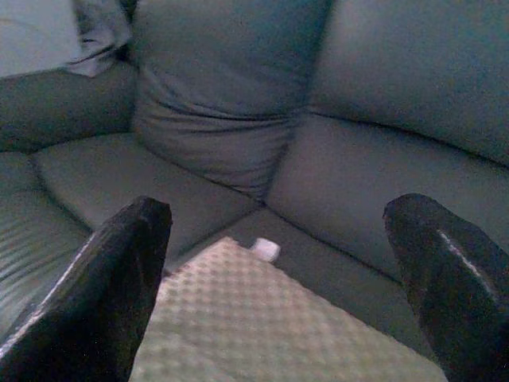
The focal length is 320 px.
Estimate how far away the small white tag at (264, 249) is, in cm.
61.6
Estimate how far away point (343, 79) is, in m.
0.623
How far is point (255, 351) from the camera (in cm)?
38.3
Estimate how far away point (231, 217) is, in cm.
71.9
